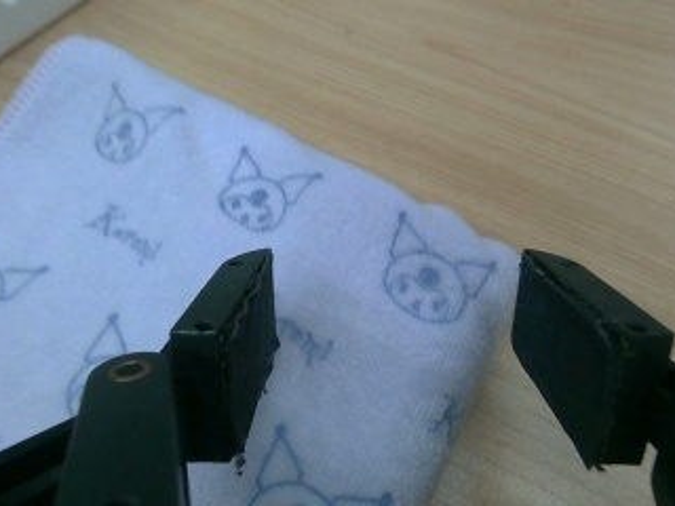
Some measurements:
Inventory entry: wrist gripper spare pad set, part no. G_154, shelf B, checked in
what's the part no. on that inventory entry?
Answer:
G_154
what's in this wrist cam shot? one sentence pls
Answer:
A pale cloth printed with cartoon faces lies on a wood-grain surface, with black gripper fingers reaching in from the left and right.
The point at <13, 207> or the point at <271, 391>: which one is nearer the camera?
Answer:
point at <271, 391>
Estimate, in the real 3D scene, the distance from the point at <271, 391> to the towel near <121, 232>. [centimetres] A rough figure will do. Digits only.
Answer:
6
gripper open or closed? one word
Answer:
Open
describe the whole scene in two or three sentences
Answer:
A whitish fabric item with grey-blue line drawings of pointy-eared cartoon faces and some script lettering covers much of the left and centre of the view. It rests on a light wood-grain surface, and a grey object just shows in the top left corner. Two black gripper fingers are in the foreground, one on each side.
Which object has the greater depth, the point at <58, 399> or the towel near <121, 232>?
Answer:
towel near <121, 232>
